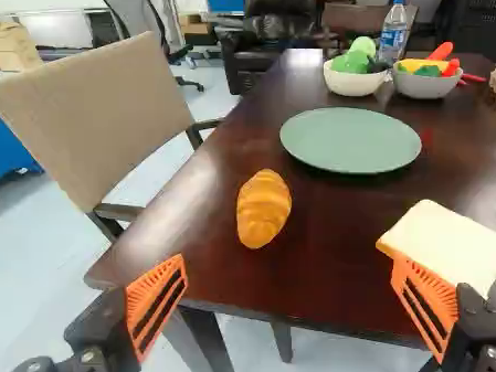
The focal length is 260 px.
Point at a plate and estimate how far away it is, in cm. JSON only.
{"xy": [351, 140], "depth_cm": 49.0}
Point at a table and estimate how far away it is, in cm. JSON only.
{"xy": [334, 232], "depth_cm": 32.4}
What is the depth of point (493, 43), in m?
2.60
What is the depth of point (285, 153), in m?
0.47
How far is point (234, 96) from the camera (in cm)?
285.5
